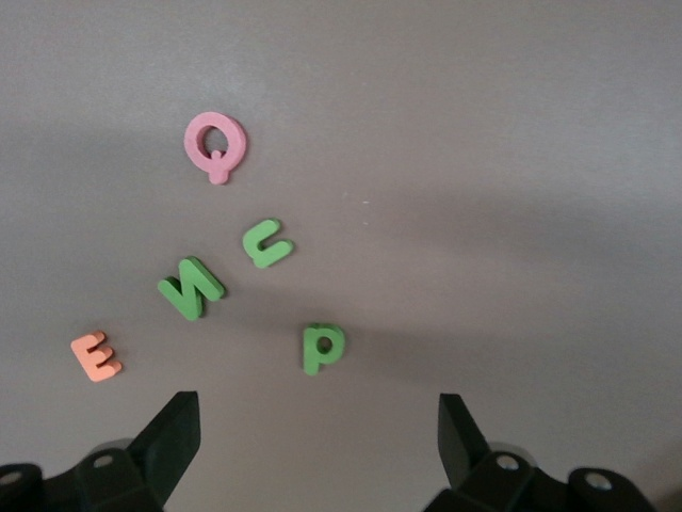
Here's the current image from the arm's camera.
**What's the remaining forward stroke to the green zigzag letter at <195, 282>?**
Approximately 9.0 cm.

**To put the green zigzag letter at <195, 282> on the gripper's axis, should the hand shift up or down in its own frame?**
Up.

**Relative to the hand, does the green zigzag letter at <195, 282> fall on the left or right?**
Left.

